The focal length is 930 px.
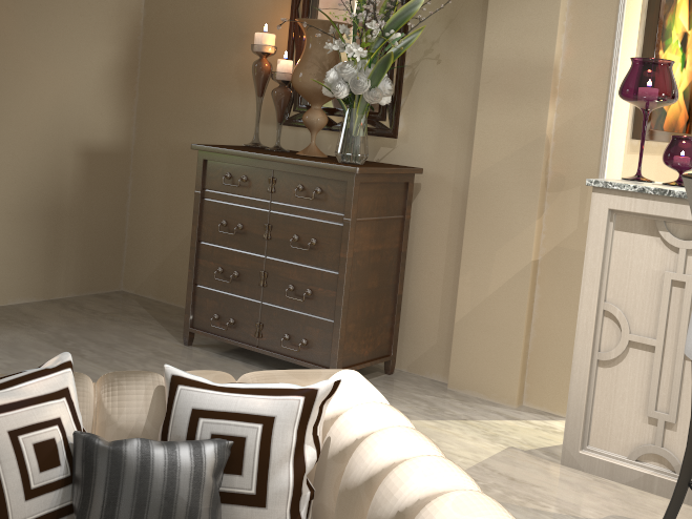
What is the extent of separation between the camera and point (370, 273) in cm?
343

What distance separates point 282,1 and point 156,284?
1.50 meters

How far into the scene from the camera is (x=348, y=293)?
131 inches

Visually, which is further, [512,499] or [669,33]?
[669,33]

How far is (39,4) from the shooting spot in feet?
13.2

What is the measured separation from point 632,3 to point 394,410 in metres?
2.20

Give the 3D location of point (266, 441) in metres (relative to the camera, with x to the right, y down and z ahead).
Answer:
(-0.11, 0.26, 1.38)

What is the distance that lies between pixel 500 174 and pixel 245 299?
1081 mm

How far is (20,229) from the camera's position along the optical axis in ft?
13.7

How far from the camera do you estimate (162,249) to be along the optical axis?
451cm

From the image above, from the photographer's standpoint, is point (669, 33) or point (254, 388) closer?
point (254, 388)

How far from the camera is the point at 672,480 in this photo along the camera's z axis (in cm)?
265

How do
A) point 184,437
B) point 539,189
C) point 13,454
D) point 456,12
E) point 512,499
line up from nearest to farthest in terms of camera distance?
point 13,454, point 184,437, point 512,499, point 539,189, point 456,12

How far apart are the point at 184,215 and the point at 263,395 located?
307 centimetres

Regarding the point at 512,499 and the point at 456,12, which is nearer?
the point at 512,499

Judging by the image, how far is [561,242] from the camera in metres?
3.27

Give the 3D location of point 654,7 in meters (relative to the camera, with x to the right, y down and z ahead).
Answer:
(1.10, -0.89, 3.20)

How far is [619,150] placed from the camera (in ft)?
10.6

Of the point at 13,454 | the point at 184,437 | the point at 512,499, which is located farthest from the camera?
the point at 512,499

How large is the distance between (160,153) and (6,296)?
3.10ft

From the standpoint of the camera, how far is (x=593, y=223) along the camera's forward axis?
2725 mm

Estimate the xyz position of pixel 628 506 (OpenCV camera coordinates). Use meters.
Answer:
(0.78, 0.68, 2.58)

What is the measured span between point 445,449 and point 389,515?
1.72 m
